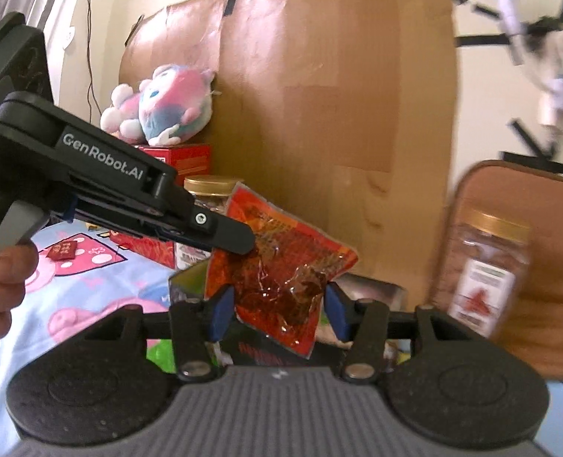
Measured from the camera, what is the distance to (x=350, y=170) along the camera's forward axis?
1.312ft

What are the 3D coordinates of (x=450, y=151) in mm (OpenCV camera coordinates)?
(236, -107, 325)

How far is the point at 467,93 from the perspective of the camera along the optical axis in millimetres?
291

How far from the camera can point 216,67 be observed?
1.477ft

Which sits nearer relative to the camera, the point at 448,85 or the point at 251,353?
the point at 251,353

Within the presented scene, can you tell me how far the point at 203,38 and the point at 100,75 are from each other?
0.43 meters

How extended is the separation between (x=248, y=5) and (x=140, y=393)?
560mm

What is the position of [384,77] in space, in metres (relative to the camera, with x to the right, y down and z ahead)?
(0.148, -0.215, 0.334)

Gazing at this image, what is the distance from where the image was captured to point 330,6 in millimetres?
327

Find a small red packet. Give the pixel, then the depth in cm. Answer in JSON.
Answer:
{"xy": [64, 250], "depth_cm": 40.7}

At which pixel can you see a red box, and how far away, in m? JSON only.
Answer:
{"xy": [181, 159], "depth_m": 0.391}

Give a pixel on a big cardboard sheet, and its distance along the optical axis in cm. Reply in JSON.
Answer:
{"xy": [322, 96], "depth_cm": 38.3}

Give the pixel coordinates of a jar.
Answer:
(207,200)

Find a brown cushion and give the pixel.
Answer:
(527, 193)

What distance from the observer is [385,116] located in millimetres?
352

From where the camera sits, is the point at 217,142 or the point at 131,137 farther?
the point at 217,142

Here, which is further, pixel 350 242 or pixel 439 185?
pixel 350 242

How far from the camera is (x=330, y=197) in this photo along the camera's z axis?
16.73 inches

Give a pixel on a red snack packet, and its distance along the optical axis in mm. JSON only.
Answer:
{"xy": [281, 267], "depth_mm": 157}

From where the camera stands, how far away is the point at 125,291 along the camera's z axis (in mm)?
340

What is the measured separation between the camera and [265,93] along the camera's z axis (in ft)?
1.39

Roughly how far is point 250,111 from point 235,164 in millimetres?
98

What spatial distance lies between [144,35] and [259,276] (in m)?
0.70
